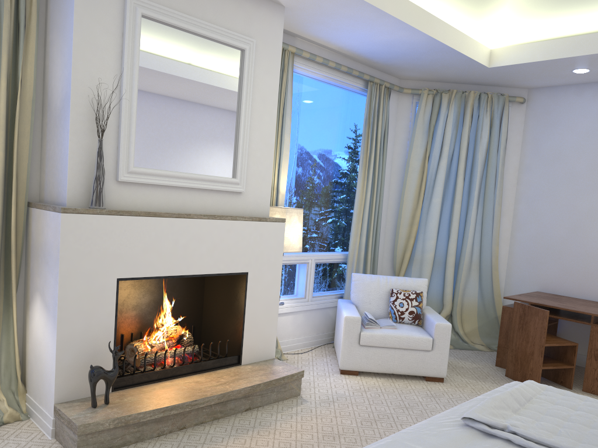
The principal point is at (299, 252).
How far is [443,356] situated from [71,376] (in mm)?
2532

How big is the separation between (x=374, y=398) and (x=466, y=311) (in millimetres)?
2000

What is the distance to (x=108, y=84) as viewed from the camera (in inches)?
103

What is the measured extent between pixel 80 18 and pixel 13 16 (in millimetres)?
379

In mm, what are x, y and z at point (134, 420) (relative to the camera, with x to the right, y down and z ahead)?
(-795, 813, 2493)

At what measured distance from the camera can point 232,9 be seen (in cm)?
308

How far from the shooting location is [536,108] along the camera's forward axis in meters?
4.87

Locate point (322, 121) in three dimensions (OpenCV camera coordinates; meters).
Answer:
(0.20, -1.11, 4.40)

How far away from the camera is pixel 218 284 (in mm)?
3502

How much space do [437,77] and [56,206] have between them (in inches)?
144

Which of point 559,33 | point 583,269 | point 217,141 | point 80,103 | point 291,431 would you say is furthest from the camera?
point 583,269

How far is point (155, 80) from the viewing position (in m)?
2.78

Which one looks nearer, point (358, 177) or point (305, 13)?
point (305, 13)

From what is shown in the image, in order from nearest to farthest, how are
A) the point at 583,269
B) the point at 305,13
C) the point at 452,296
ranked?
the point at 305,13, the point at 583,269, the point at 452,296

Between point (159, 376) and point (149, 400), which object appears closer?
point (149, 400)

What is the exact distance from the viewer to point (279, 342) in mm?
4242

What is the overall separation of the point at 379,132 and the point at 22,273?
10.4 feet

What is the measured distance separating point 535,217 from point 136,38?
388 cm

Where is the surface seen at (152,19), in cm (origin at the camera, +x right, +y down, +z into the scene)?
(-77, -122, 272)

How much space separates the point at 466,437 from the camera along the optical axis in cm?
170

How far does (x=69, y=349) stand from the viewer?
2544 mm

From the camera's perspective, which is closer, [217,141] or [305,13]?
[217,141]

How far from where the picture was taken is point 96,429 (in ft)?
7.81
